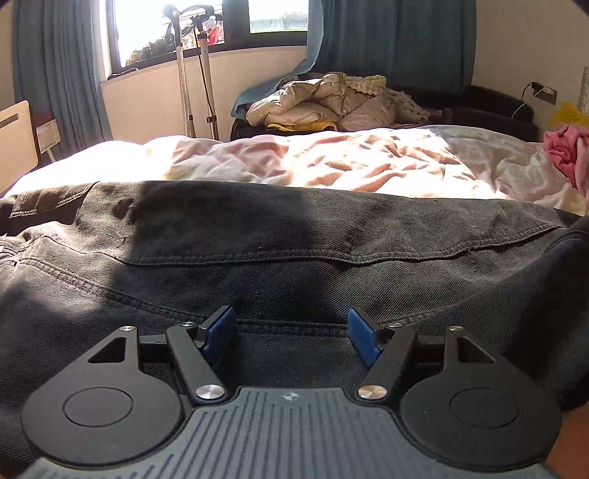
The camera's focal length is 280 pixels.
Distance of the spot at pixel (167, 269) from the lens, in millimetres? 187 millimetres
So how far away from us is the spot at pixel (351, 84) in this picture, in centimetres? 102.0 centimetres
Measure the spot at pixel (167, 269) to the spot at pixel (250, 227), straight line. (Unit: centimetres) 7.0 centimetres
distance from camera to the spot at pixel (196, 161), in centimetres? 34.0 centimetres
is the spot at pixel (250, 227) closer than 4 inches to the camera no
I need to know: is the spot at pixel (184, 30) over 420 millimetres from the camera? yes
